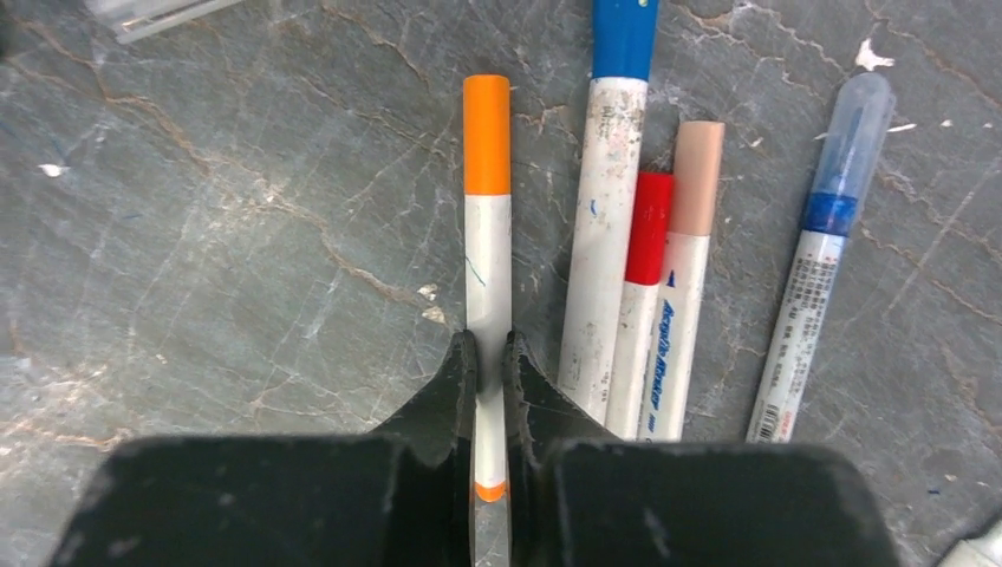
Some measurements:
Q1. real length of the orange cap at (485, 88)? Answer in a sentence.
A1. The estimate for the length of the orange cap at (485, 88) is 1.1 in.

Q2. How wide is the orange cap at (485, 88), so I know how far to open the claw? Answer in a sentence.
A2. In reality, the orange cap at (485, 88) is 0.5 in wide.

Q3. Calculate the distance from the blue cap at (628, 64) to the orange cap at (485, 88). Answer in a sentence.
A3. The Euclidean distance from the blue cap at (628, 64) to the orange cap at (485, 88) measures 1.4 in.

